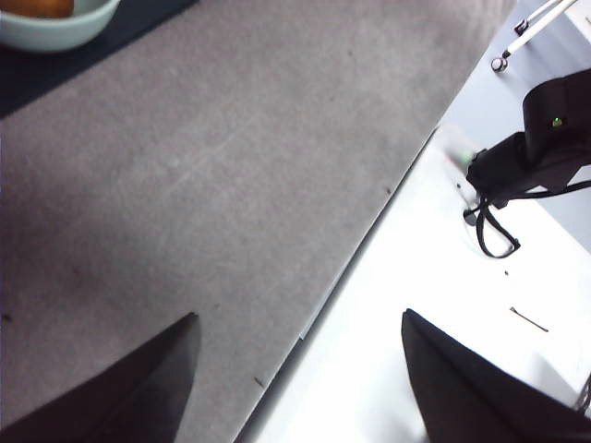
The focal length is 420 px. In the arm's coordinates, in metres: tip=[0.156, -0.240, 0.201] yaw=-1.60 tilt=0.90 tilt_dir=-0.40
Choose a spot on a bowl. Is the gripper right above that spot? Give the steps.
Bowl: at (55, 28)
Spot straight below the gripper: (189, 382)
Offset right in the image ≈ -0.116 m
Offset up in the image ≈ 0.192 m
Image right, in the arm's axes = (cos(yaw), sin(yaw)) = (cos(-1.60), sin(-1.60)) = (-0.029, -1.000)
Image up, in the arm's axes = (-sin(yaw), cos(yaw)) = (1.000, -0.029)
Move = offset right × image right + offset up × image up = -0.116 × (-0.029, -1.000) + 0.192 × (1.000, -0.029) = (0.195, 0.110) m
Goal = tip + move = (0.156, -0.240) + (0.195, 0.110) = (0.351, -0.130) m
Distance to move = √(0.195² + 0.110²) = 0.224 m
Lined up (within 0.02 m)? 0.224 ≥ 0.02, so no
